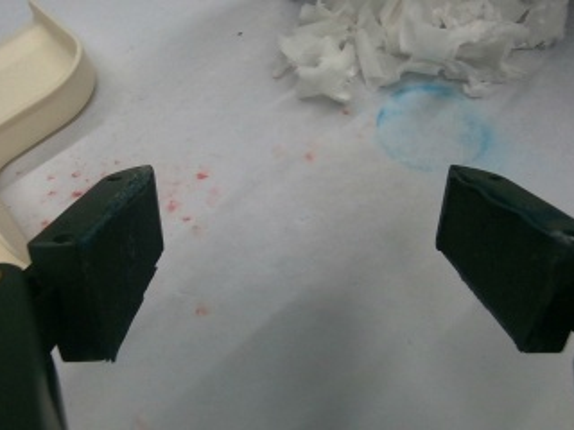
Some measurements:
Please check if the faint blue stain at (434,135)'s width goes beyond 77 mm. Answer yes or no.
No

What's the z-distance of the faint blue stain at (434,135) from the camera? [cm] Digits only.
16.0

